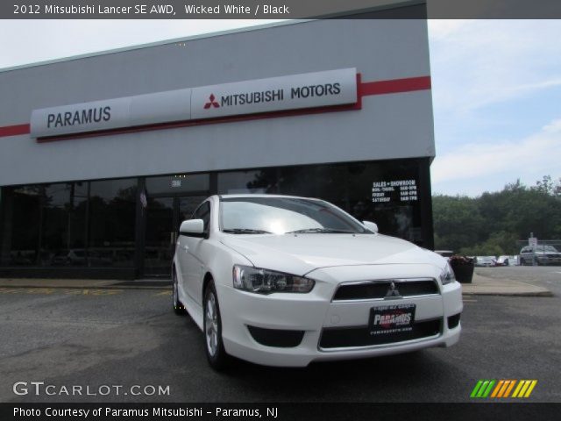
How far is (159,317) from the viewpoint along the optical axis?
20.7 feet

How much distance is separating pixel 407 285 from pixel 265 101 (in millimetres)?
8758

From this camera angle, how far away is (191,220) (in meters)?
4.48

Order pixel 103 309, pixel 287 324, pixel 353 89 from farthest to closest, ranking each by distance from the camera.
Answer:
1. pixel 353 89
2. pixel 103 309
3. pixel 287 324

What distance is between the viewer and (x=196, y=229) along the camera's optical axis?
13.9 ft

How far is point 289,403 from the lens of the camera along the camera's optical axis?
2.98 meters

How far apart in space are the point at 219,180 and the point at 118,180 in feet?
10.7

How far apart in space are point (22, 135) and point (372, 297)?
14.0 metres

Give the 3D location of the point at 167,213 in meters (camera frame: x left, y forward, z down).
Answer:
(3.21, 11.99, 0.09)

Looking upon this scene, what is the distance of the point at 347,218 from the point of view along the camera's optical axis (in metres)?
4.80

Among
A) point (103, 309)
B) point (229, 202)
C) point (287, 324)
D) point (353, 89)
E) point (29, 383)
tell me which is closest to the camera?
point (287, 324)

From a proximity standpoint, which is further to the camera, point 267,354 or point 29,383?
point 29,383

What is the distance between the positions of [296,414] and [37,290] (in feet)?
31.6

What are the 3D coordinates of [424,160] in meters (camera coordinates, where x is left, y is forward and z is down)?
(-3.44, 10.05, -1.18)

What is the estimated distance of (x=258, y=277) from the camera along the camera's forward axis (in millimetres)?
3074

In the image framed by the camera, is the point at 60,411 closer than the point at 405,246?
Yes

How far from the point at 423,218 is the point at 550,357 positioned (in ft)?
19.8

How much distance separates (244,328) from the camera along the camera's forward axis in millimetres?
3043

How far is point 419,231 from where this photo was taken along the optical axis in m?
10.0

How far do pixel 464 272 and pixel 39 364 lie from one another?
9.20 m

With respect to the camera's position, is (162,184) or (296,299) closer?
(296,299)

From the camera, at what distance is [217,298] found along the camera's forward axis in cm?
342

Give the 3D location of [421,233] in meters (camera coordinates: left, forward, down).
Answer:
(-3.33, 9.95, 0.55)
